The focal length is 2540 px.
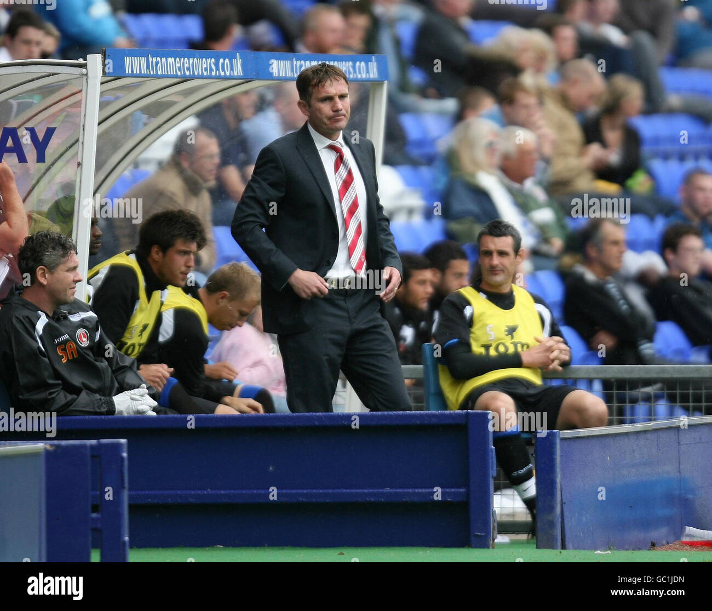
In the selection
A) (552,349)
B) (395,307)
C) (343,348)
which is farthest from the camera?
(395,307)

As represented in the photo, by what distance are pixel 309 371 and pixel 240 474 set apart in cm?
112

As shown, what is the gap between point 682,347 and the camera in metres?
18.0

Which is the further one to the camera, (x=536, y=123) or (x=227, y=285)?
(x=536, y=123)

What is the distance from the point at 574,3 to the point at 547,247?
233 cm

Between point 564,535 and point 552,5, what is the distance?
998 cm

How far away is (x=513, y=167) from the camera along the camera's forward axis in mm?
18609

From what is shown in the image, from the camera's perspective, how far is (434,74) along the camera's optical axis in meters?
18.9

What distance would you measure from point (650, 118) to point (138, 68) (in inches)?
291

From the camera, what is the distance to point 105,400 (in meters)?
10.4

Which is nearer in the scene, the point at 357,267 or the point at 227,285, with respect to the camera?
the point at 357,267

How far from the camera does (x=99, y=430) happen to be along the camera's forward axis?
9.59m

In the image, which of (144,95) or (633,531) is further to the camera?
(144,95)

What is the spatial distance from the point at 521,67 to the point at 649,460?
25.9 feet

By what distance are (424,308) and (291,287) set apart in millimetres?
6215

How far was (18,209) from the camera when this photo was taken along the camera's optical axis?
476 inches

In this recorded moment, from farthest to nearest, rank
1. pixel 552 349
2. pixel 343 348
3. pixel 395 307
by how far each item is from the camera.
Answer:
pixel 395 307 → pixel 552 349 → pixel 343 348

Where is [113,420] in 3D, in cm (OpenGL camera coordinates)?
(-91, -43, -952)

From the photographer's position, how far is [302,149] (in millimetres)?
10969

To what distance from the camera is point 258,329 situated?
14.9m

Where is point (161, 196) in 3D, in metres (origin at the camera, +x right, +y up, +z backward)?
(-1.16, 0.65, -15.12)

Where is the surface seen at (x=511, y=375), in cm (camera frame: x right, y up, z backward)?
(78, -35, -1272)

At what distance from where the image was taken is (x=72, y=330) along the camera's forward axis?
412 inches
